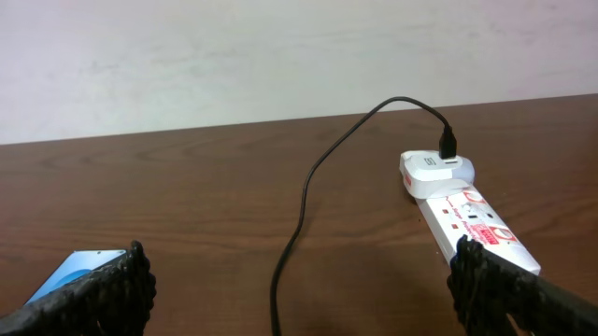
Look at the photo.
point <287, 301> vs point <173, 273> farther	Point <173, 273>.
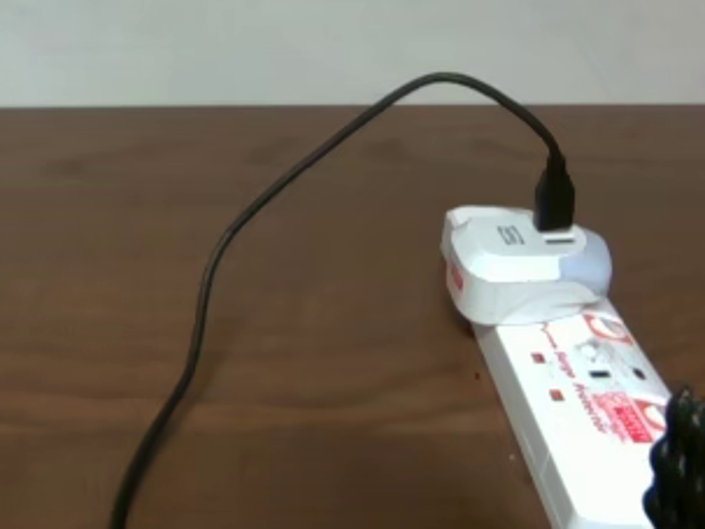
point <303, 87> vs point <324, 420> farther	Point <303, 87>.
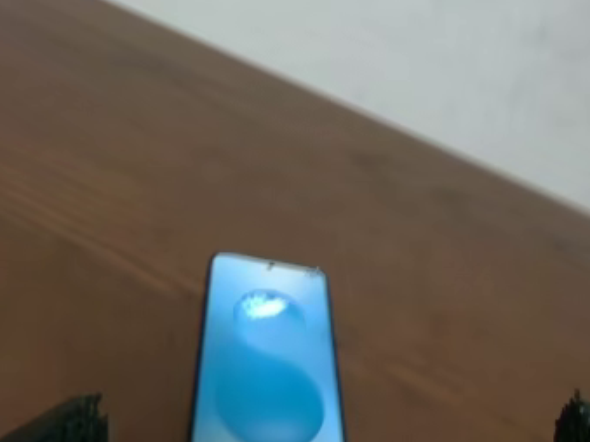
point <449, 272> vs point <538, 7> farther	Point <538, 7>.
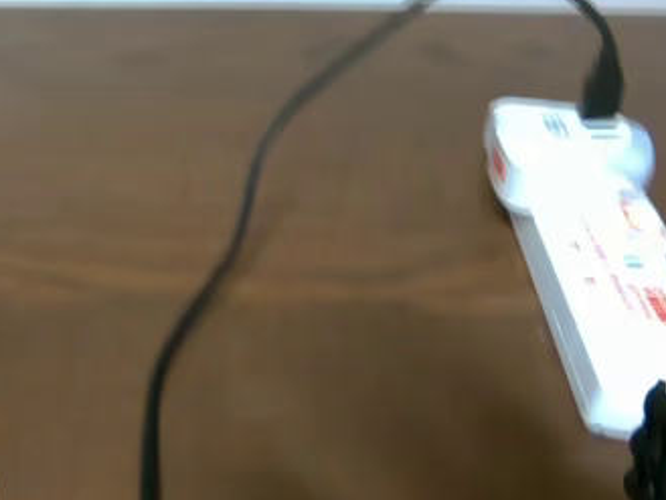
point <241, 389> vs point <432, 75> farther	Point <432, 75>.
